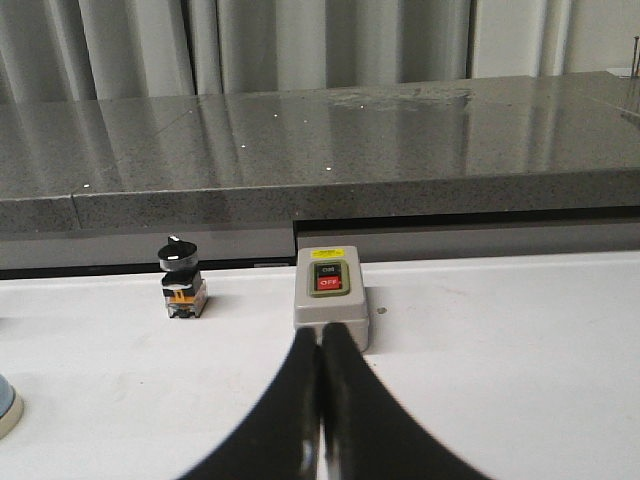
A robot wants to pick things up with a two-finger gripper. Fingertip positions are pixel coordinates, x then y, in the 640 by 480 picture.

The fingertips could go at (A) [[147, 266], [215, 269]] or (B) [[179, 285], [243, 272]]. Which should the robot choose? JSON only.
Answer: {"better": "A", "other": "misses"}

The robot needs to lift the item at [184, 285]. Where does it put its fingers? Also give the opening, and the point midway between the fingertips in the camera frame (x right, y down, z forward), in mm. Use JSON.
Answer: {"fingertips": [[149, 275], [211, 262]], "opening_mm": 55, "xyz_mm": [-124, 37, 452]}

